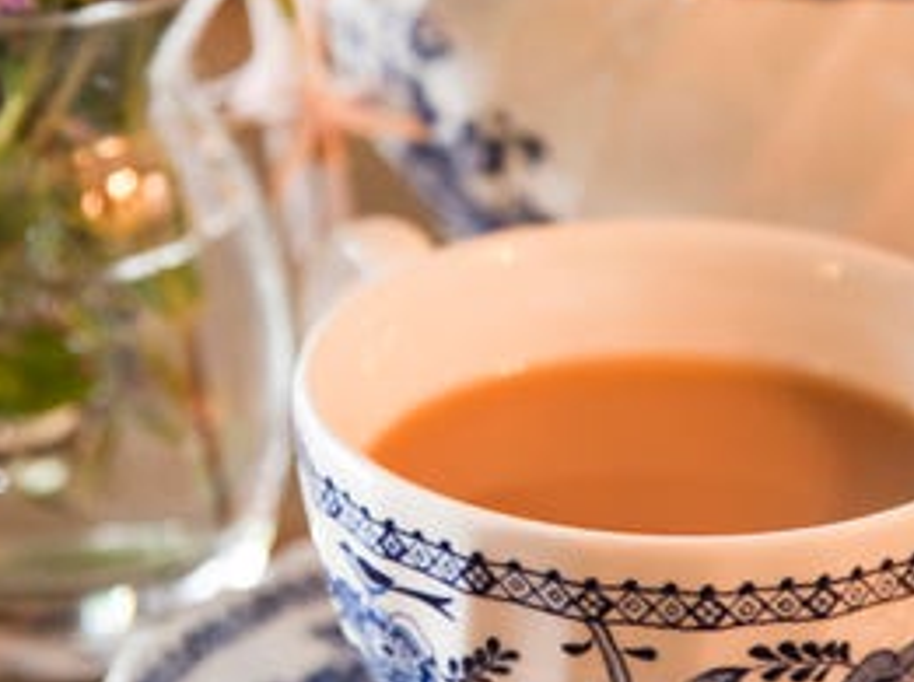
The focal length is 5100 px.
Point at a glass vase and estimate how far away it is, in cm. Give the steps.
Location: (36, 347)
Edge pixels: (1, 669), (78, 12)
Size in pixels = sqrt((78 - 1)^2 + (669 - 12)^2) = 661 px
True size: about 9.1 cm
Depth = focal length * true size / size in pixels = 5100 * 9.1 / 661 = 70.2 cm
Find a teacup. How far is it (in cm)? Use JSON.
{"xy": [667, 638], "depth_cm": 59.2}
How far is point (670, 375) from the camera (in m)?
0.660
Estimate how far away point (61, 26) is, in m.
0.674
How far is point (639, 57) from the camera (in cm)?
70.7
